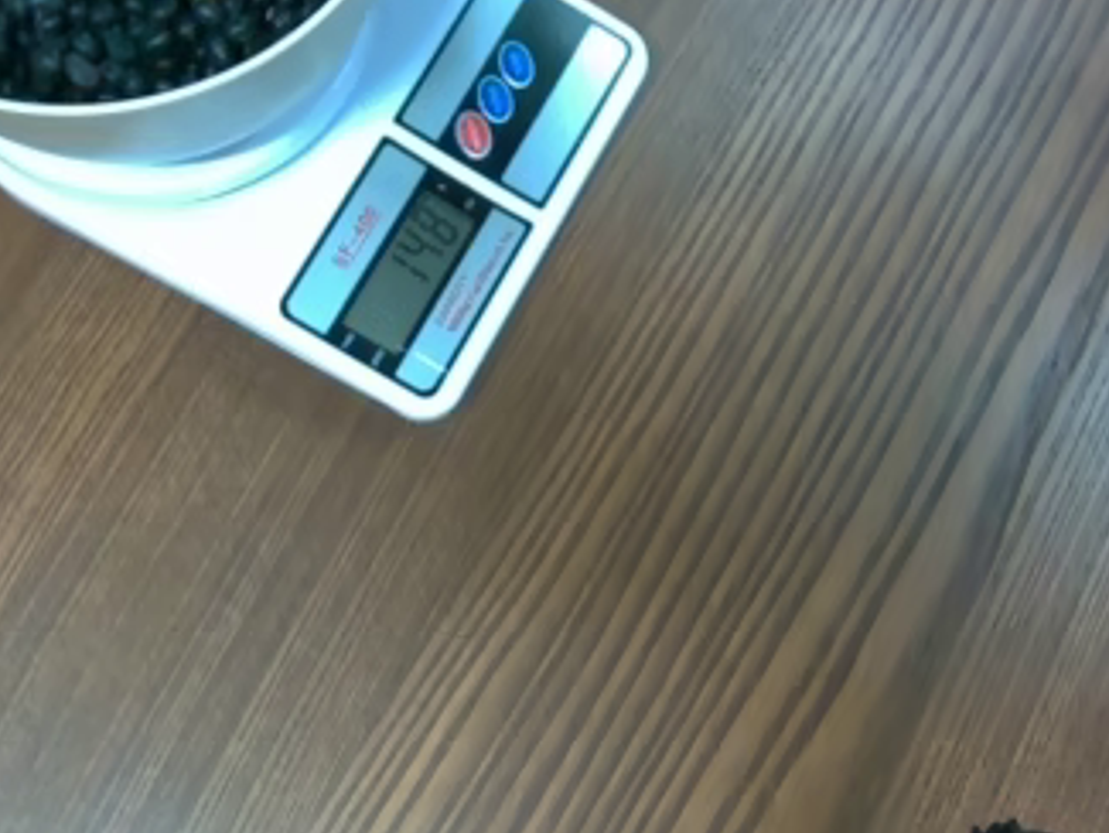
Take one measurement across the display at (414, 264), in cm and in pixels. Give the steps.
True span ≈ 5.2 cm
Endpoints: (369, 341), (452, 203)
Apparent span = √((452 − 369)² + (341 − 203)²) = 161 px
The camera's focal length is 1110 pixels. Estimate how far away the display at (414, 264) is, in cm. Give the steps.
Depth = focal length × true span / apparent span = 1110 × 5.2 / 161 = 35.9 cm
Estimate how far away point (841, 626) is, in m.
0.355
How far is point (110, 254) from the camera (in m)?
0.364
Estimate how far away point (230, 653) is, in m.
0.344
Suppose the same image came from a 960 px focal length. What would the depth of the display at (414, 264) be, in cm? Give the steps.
Depth = focal length × true span / apparent span = 960 × 5.2 / 161 = 31.0 cm
